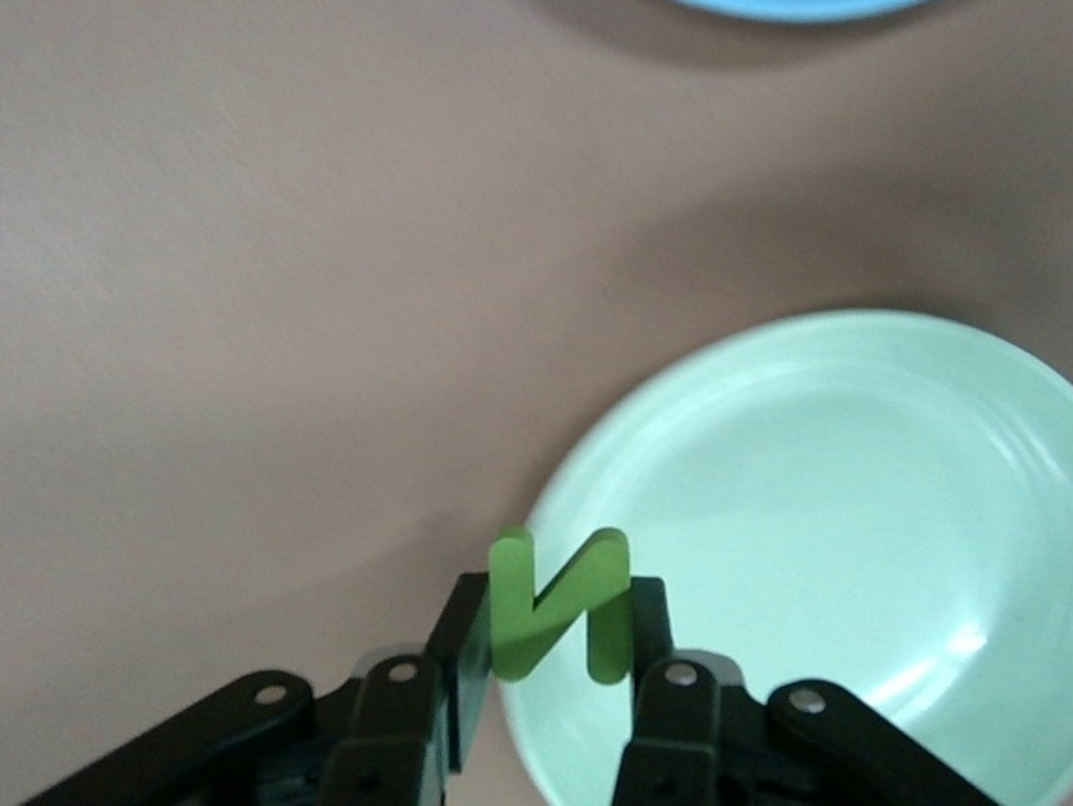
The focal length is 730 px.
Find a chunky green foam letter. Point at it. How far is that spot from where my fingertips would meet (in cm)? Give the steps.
Where the fingertips would meet: pixel (559, 638), depth ≈ 16.4 cm
Chunky green foam letter: pixel (530, 623), depth ≈ 14.8 cm
Ahead = object depth - fingertip depth = 14.8 - 16.4 = -1.6 cm
Right of the fingertips ≈ -0.5 cm
Down from the fingertips ≈ -0.9 cm
Total distance = √(ahead² + right² + down²) = √((-1.6)² + (-0.5)² + (-0.9)²) = 1.9 cm
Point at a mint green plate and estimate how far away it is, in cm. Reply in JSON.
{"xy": [881, 505], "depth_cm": 23.0}
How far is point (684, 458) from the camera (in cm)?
21.9
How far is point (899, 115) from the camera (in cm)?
20.8
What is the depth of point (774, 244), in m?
0.213
